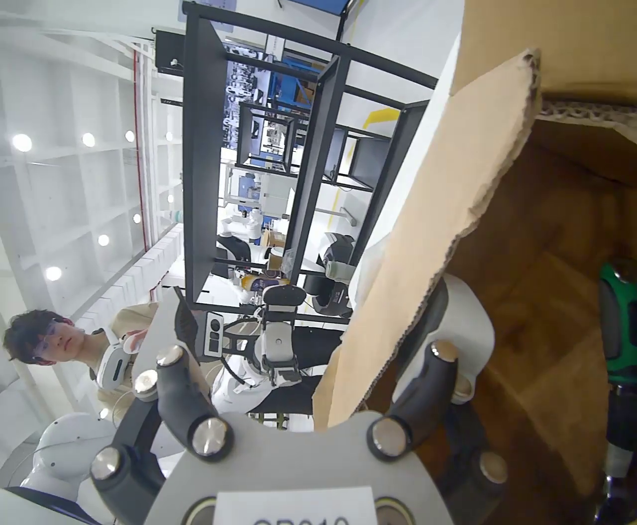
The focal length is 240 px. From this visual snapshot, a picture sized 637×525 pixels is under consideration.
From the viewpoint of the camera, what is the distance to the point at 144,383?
2.95 inches

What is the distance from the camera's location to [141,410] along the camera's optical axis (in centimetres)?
7.2

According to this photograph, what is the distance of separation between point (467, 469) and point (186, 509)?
0.075 m

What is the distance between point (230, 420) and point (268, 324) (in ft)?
0.946

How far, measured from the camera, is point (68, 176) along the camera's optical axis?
3.680 m

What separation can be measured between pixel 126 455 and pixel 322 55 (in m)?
3.674

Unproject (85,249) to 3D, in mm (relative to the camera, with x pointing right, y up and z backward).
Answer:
(-3966, 245, -4161)

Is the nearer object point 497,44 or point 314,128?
point 497,44

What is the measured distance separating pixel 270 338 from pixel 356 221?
155.4 cm

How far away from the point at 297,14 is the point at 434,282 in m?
3.942

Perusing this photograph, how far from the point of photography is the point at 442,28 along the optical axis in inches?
48.94

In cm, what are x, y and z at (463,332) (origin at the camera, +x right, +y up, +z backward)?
(4.8, -2.2, -7.3)

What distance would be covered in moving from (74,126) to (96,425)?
17.074ft

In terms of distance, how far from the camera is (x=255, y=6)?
252.1 centimetres

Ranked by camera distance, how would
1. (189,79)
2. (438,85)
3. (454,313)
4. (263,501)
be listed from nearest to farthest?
(263,501) → (454,313) → (438,85) → (189,79)

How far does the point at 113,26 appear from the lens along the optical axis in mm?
2451

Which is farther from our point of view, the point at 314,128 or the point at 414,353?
the point at 314,128

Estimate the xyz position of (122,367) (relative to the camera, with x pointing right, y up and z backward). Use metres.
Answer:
(-0.592, -0.334, -0.754)

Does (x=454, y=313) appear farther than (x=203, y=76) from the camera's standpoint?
No

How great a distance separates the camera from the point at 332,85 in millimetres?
573

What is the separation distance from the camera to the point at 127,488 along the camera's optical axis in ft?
0.188

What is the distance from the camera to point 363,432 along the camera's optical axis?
6.1 cm

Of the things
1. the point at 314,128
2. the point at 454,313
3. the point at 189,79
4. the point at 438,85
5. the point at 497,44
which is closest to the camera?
the point at 454,313
